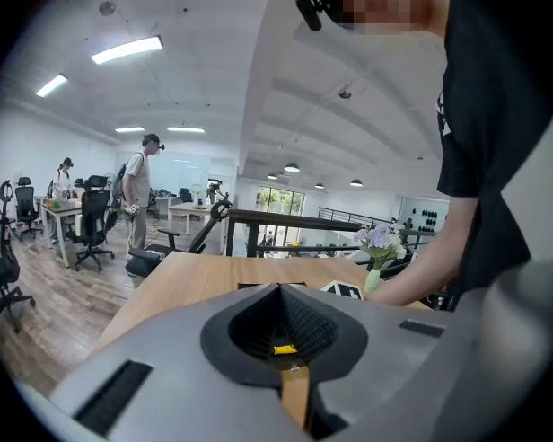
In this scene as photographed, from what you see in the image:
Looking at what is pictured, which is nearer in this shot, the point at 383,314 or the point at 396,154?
the point at 383,314

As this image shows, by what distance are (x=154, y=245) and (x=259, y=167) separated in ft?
18.635

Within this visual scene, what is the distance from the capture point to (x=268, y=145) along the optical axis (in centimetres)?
499.7

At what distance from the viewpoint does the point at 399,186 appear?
14.969 feet

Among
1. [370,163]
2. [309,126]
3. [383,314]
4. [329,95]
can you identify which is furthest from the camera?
[370,163]

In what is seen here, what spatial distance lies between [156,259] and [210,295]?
735 mm

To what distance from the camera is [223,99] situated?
2846mm

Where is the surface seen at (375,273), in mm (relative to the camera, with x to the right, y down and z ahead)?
(463, 250, 528)

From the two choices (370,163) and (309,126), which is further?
(370,163)

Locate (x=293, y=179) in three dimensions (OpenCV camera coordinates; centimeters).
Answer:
(80.9, -205.1, 643.0)

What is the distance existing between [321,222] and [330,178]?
6.717 meters

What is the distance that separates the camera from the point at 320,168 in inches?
250.29

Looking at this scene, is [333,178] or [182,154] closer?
[182,154]

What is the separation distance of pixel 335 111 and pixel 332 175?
4092mm

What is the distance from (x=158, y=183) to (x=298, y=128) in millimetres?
5265

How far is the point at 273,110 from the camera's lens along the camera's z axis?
316.2 centimetres

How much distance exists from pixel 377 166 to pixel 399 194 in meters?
1.607

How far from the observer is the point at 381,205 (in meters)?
5.404

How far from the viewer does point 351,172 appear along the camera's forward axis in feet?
19.900

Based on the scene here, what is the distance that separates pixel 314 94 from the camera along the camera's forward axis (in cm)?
239.3

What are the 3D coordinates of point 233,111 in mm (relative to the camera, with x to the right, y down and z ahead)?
(-1323, -3324, 3373)

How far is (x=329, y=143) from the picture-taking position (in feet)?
14.373

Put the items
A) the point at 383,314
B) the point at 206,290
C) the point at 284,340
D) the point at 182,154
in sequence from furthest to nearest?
the point at 182,154
the point at 206,290
the point at 284,340
the point at 383,314
